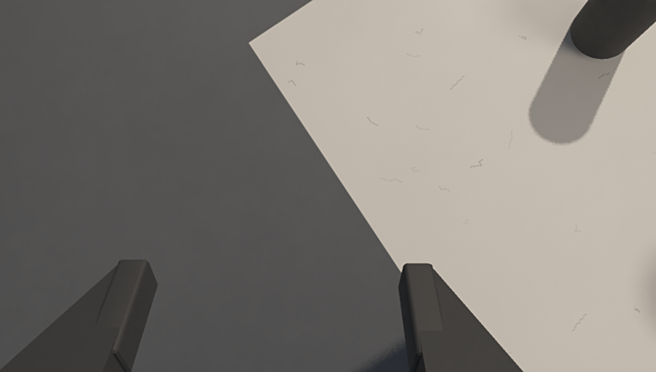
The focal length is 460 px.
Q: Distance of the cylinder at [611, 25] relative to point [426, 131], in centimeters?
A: ~8.2 cm
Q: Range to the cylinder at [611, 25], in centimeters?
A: ~18.1 cm
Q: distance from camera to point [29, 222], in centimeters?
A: ~96.2 cm
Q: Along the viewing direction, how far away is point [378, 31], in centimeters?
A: ~22.0 cm
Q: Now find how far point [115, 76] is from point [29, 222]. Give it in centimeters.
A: ~35.5 cm
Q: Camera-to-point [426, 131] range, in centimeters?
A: ~20.9 cm
